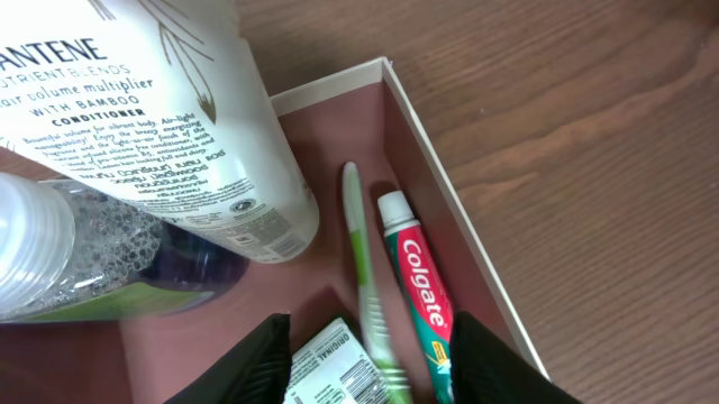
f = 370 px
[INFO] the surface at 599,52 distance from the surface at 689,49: 0.059 m
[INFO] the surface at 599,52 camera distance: 0.251 m
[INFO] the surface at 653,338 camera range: 0.198 m
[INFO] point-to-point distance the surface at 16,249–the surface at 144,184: 0.047 m
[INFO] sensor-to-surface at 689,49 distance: 0.247 m
